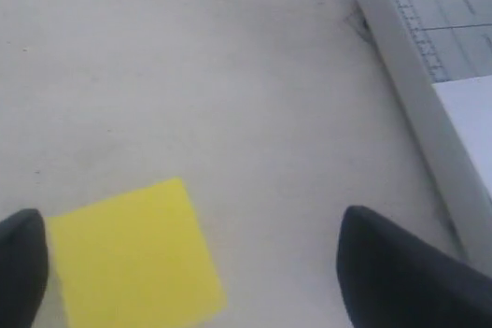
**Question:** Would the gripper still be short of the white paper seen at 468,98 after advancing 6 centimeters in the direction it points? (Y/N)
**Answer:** Y

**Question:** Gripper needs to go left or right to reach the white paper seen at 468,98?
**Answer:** Easy: right.

